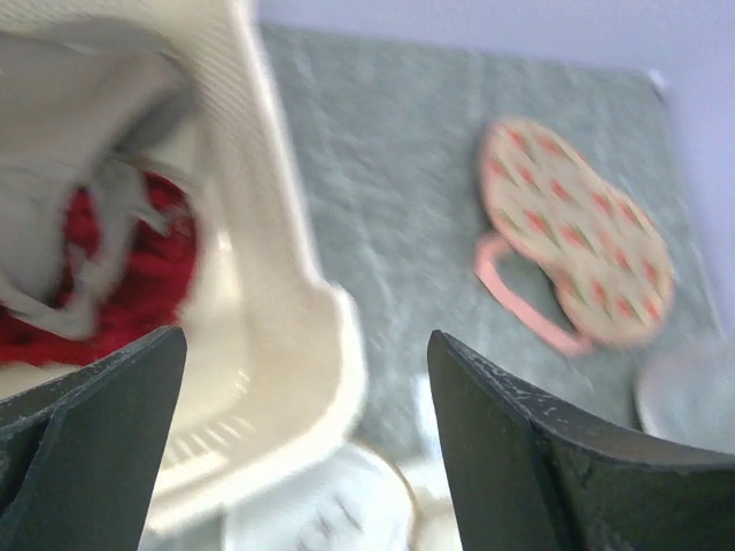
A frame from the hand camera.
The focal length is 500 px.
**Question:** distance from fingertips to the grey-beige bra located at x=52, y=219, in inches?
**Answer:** The grey-beige bra located at x=52, y=219 is 10.4 inches away.

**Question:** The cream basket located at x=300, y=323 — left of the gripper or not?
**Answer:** yes

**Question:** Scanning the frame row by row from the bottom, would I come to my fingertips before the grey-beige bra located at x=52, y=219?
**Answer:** Yes.

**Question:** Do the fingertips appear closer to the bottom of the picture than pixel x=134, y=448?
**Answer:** No.

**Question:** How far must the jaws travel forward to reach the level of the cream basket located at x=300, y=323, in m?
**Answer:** 0.096 meters.

